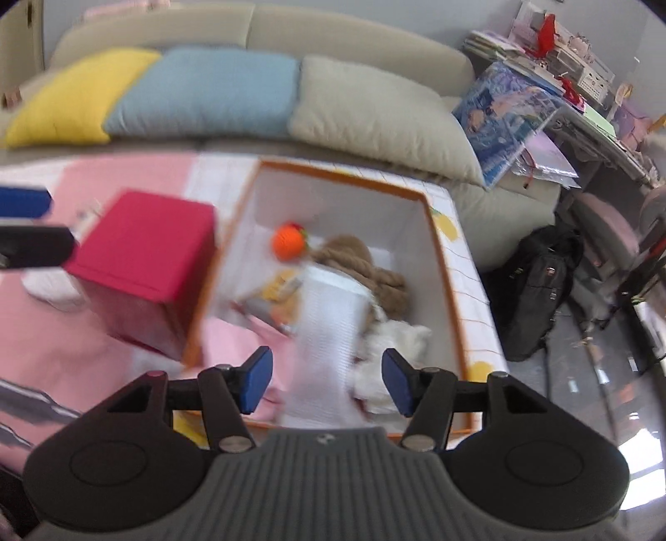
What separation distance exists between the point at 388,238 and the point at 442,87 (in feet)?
3.53

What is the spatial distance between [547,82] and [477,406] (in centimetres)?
119.8

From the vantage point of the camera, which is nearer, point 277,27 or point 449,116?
point 449,116

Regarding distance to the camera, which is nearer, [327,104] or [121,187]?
[121,187]

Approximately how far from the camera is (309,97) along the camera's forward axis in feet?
1.84

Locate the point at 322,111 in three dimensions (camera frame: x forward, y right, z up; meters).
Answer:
(0.543, -0.013, 0.329)

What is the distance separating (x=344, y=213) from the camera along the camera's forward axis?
1.333 feet

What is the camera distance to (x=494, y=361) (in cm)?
38.2

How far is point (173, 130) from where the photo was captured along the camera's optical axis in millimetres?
528

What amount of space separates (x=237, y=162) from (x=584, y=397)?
4.582ft

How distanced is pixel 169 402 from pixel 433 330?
264mm

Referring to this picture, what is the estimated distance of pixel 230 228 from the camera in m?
0.27

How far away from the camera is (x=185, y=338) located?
0.893 ft

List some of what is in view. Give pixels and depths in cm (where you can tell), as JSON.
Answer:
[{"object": "white mesh roll", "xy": [333, 329]}, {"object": "orange knitted ball", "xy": [288, 246], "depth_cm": 38.5}, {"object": "orange-rimmed white box", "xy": [411, 232], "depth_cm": 39.5}, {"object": "brown plush cloth", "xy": [366, 266], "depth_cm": 35.6}, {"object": "red box", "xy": [146, 258], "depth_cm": 22.6}, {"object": "pink cloth", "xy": [246, 346]}]

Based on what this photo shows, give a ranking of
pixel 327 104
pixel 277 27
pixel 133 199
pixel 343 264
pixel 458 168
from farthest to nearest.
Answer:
pixel 277 27 > pixel 458 168 > pixel 327 104 > pixel 343 264 > pixel 133 199

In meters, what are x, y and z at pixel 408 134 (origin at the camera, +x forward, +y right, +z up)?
(0.570, 0.161, 0.299)

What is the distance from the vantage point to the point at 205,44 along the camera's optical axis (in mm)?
836

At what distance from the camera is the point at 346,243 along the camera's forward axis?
0.38 m
